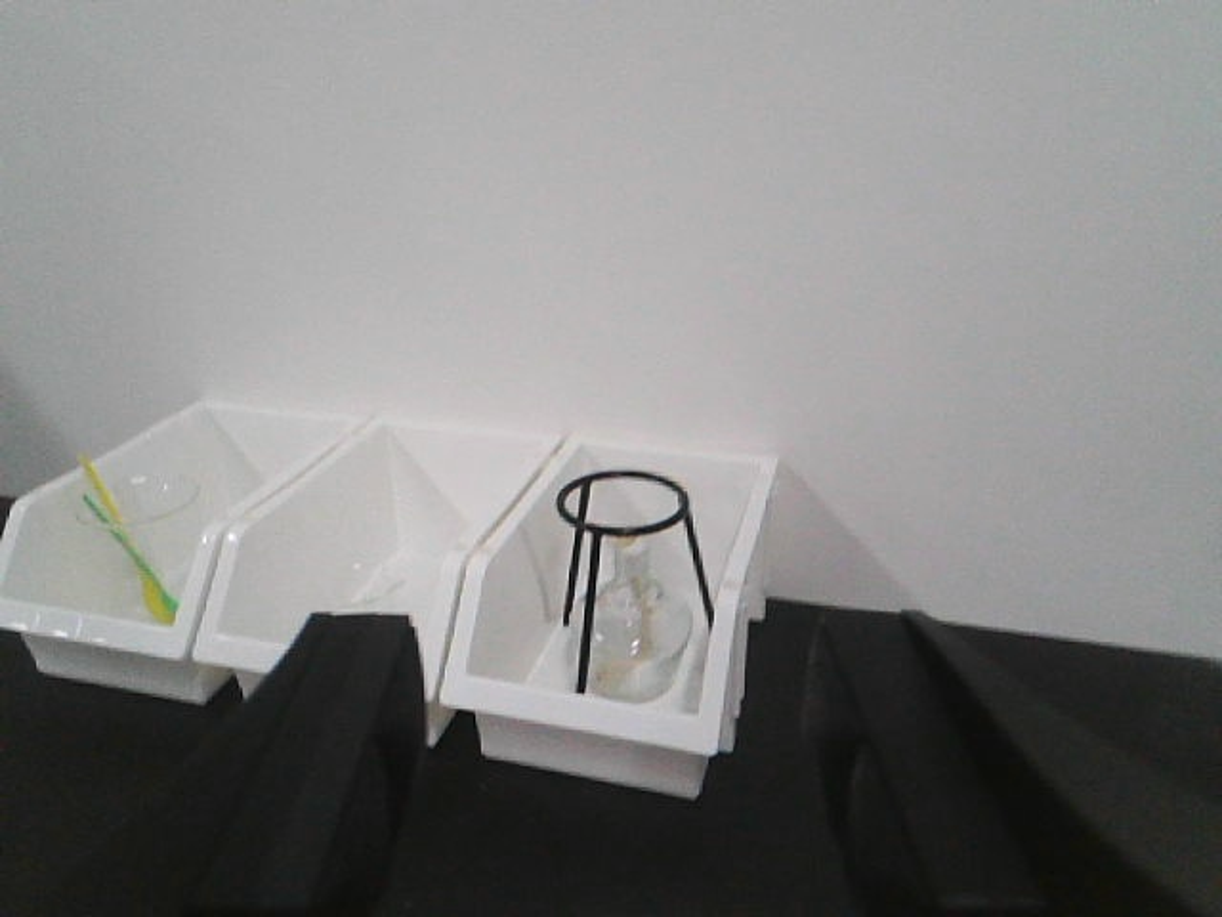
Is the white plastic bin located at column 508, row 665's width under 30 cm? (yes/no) yes
